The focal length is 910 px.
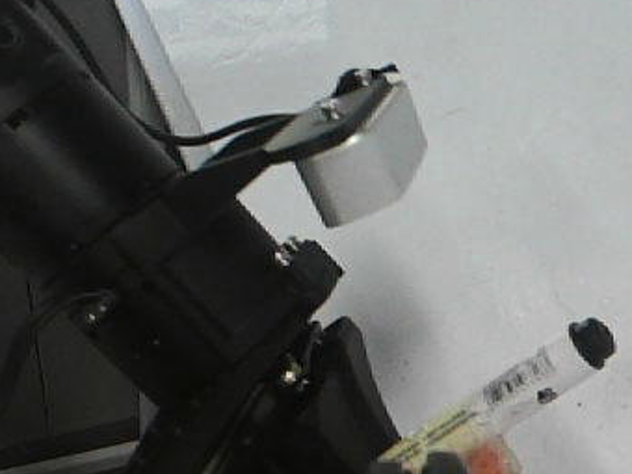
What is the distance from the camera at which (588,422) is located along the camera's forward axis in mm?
331

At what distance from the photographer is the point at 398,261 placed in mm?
429

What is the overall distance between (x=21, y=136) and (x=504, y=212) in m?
0.217

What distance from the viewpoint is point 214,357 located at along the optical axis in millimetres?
261

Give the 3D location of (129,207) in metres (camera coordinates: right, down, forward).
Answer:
(-0.051, -0.008, 0.262)

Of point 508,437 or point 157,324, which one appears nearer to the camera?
point 157,324

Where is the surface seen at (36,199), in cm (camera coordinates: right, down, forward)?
(-7.5, -1.0, 26.0)

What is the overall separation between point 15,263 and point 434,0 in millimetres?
297

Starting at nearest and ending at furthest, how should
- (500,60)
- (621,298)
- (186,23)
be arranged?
(621,298), (500,60), (186,23)

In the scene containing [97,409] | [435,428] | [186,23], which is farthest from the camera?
[97,409]

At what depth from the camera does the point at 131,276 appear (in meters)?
0.262

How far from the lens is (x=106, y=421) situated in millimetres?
1319

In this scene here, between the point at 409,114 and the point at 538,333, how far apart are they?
143mm

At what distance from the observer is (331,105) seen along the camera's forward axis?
253 mm

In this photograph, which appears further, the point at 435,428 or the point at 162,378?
the point at 435,428

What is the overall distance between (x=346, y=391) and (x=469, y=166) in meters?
0.172

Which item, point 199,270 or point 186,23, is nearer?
point 199,270

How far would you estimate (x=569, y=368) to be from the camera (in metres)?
0.285

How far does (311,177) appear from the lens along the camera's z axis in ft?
0.816

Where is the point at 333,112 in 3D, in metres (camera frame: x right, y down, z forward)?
(0.005, -0.034, 0.250)

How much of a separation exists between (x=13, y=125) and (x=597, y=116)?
0.243 meters

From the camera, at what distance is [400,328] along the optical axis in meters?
0.411

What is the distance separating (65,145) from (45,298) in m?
0.048
